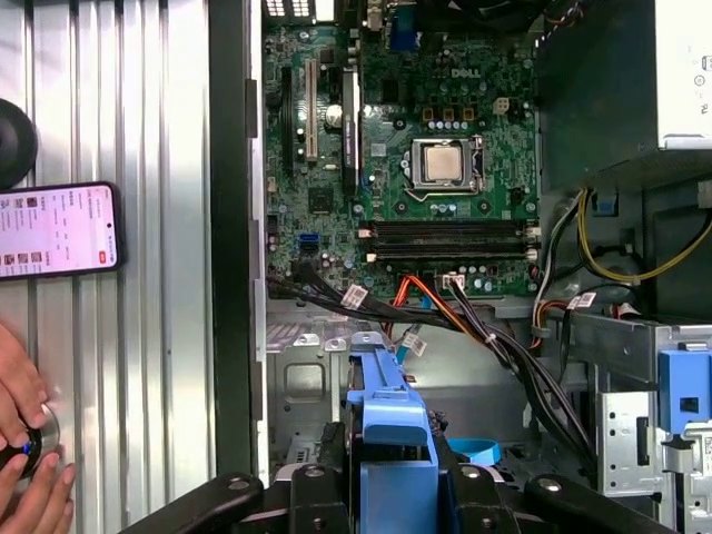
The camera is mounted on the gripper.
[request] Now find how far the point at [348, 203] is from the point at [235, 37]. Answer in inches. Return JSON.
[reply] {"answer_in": 7}
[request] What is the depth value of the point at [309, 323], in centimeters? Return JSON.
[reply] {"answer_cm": 37}
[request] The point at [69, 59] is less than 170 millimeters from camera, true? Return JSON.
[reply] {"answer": false}
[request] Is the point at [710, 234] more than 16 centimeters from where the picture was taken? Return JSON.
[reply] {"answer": true}
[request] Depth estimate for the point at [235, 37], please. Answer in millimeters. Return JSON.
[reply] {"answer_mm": 232}
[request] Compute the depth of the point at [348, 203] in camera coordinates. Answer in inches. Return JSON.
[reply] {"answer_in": 15}
